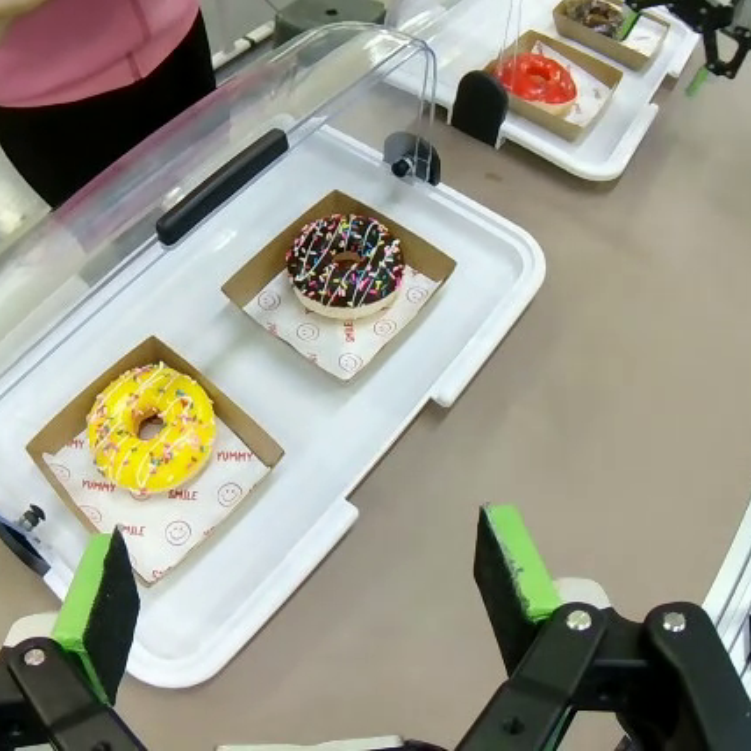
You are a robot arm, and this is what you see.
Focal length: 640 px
the donut box at x=634, y=53 depth (from camera):
654 mm
object width the yellow donut at x=164, y=462:
90 mm
depth of the yellow donut at x=164, y=462:
421 mm
